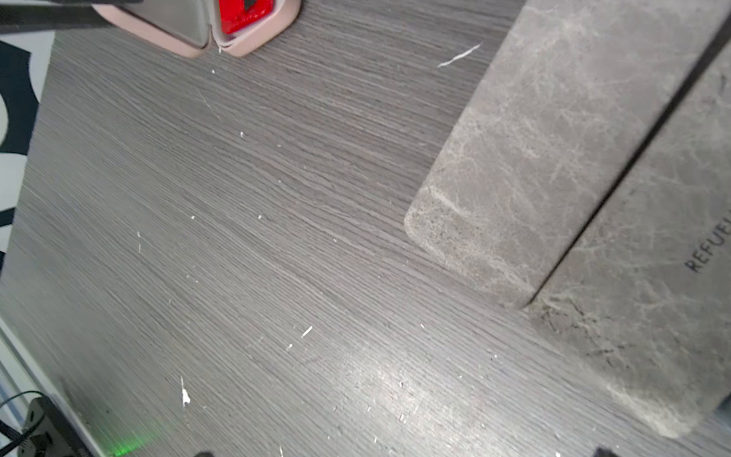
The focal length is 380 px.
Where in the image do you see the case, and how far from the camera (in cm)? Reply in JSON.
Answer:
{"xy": [278, 26], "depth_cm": 25.9}

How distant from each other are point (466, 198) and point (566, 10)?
7.6cm

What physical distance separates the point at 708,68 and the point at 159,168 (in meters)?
0.360

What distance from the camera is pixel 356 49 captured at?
23.6 cm

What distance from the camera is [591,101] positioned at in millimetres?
133

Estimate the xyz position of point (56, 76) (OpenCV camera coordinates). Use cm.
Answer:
(-32.0, -14.8, 45.7)

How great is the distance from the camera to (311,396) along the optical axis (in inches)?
9.46

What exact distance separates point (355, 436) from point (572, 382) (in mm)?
129

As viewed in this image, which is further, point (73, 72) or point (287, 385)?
point (73, 72)

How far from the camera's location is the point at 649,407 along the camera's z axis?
0.116 metres

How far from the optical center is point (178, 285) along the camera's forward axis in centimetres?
32.0

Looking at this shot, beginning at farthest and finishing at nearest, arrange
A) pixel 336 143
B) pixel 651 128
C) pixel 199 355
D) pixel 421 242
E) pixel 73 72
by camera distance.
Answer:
pixel 73 72 → pixel 199 355 → pixel 336 143 → pixel 421 242 → pixel 651 128

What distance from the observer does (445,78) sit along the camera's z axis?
0.203 meters

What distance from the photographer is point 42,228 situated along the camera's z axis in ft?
1.482

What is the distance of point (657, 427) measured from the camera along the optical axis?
11.4cm

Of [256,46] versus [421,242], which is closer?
[421,242]

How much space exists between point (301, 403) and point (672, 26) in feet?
0.841

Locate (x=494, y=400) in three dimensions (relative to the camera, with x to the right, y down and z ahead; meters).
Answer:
(0.065, 0.080, 0.177)
